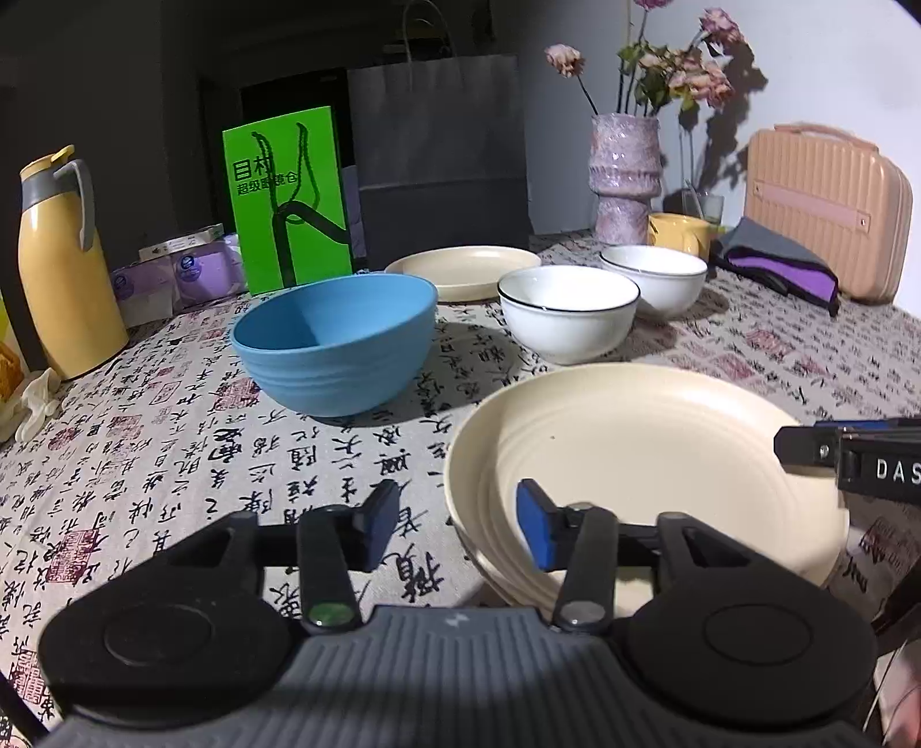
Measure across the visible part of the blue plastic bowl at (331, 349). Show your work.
True size: about 12.6 cm
Opposite edges: (247, 370), (434, 323)
Size in pixels = sqrt((434 - 247)^2 + (370 - 323)^2) = 193 px
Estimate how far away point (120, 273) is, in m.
0.550
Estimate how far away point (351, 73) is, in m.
0.523
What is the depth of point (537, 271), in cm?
38.5
